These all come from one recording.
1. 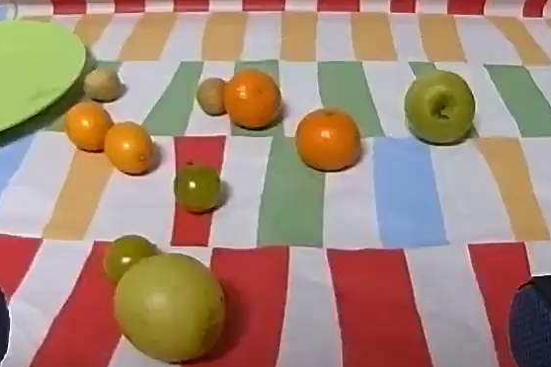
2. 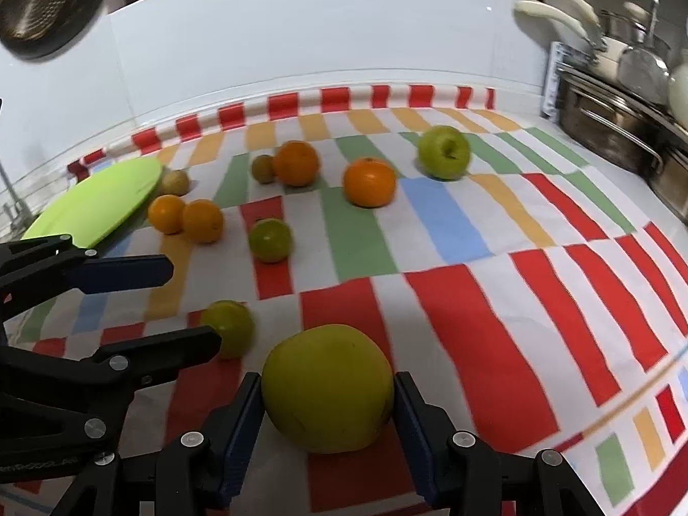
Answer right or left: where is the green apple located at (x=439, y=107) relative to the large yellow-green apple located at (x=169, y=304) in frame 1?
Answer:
Right.
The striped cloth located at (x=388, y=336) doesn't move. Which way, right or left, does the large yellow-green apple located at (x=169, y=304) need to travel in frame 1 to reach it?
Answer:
Right.
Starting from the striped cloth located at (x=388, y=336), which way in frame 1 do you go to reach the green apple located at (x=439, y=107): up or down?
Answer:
Up.
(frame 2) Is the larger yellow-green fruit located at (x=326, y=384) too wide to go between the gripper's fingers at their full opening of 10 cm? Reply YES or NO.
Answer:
NO.
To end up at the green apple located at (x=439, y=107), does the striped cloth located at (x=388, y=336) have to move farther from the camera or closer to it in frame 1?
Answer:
Farther.
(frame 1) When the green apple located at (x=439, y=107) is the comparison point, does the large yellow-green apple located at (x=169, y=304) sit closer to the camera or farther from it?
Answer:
Closer.
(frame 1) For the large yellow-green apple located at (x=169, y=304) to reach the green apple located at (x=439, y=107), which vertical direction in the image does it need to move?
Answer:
Up.
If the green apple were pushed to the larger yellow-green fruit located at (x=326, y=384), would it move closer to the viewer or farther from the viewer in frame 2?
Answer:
Closer.
